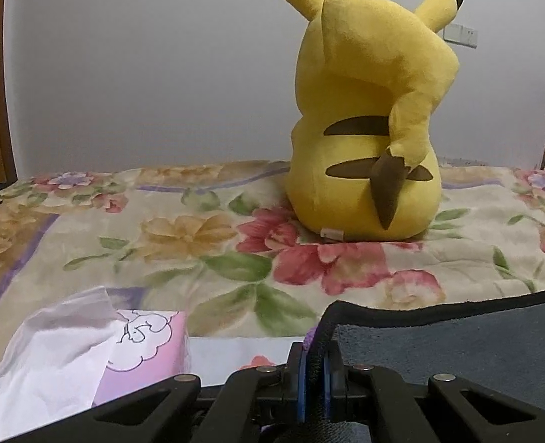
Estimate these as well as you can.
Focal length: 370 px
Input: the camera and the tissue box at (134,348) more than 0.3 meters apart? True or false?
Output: false
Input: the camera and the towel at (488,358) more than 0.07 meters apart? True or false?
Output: true
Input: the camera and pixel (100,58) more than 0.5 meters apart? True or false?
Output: true
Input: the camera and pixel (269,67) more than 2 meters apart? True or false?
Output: false
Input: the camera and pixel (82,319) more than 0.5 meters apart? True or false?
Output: false
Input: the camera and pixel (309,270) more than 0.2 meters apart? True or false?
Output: true
